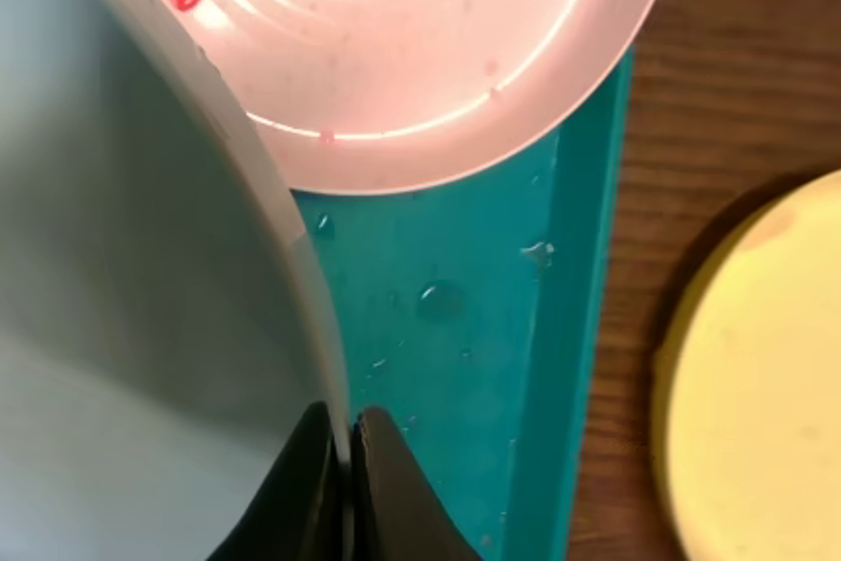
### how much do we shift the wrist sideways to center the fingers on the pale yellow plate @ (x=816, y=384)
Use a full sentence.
With respect to the gripper tips, the lateral displacement of the pale yellow plate is 0.180 m to the right.

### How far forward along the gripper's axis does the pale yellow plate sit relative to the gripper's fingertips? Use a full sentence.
For the fingertips to be even with the pale yellow plate, the arm must advance 0.120 m.

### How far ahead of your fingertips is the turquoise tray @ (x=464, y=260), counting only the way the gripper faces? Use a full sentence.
The axial distance from the jaws to the turquoise tray @ (x=464, y=260) is 0.109 m.

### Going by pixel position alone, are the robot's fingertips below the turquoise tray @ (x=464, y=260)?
Yes.

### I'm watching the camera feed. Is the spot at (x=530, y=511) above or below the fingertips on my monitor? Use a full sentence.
In the image, the spot at (x=530, y=511) is below the fingertips.

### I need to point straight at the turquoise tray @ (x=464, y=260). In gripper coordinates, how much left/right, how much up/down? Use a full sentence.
The alignment correction needed for the turquoise tray @ (x=464, y=260) in gripper coordinates is 0.038 m to the right and 0.031 m down.

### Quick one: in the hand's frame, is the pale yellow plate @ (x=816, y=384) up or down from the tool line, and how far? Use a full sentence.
For the arm to point straight at the pale yellow plate @ (x=816, y=384), its up/down shift in the tool frame is 0.090 m down.

